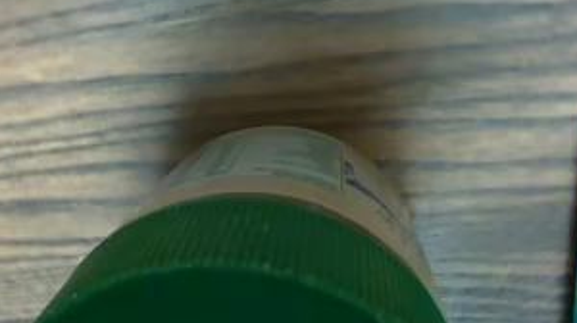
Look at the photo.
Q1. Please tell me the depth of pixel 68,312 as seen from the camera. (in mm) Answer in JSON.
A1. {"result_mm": 66}

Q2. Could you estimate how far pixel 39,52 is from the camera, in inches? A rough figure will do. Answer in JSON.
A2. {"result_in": 6}

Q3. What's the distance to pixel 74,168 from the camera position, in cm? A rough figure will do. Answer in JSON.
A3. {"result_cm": 16}

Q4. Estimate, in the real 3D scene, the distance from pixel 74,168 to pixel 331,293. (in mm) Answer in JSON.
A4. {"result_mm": 111}

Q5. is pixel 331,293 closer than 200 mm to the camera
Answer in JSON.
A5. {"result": true}

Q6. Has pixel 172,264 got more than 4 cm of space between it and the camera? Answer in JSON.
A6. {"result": true}

